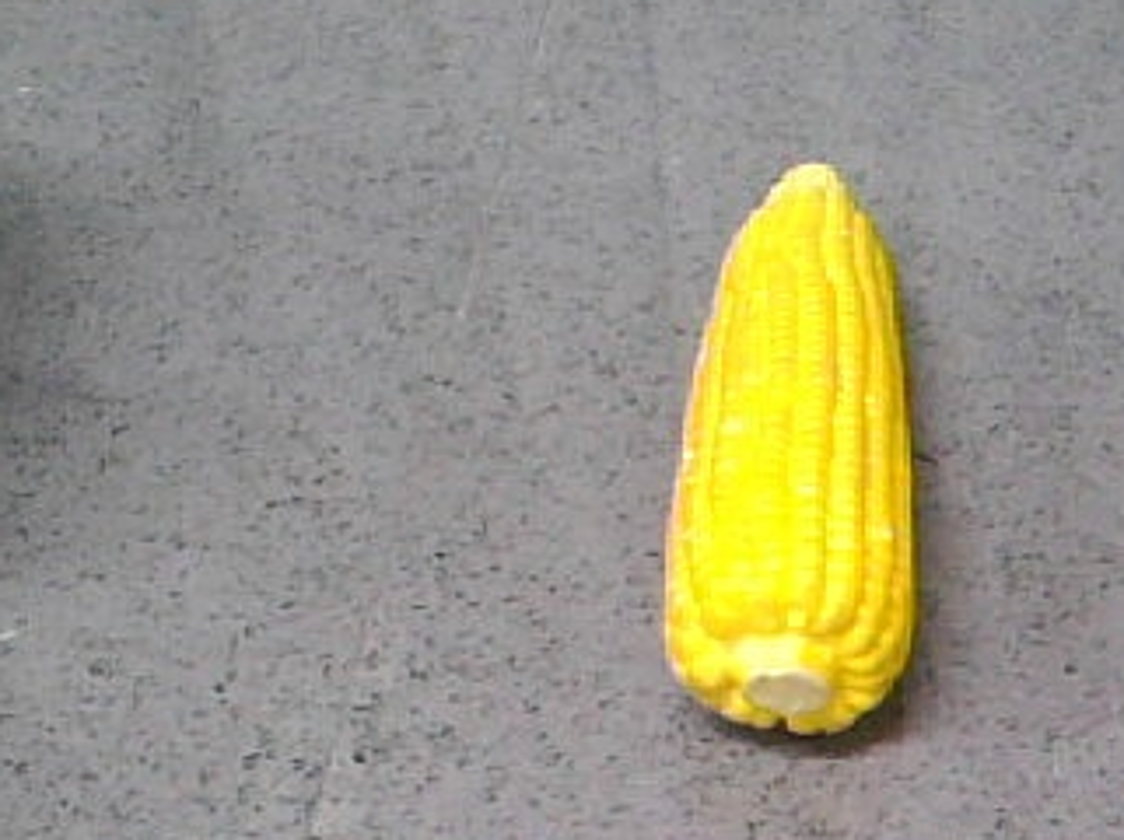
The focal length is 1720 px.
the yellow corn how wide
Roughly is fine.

about 5 centimetres

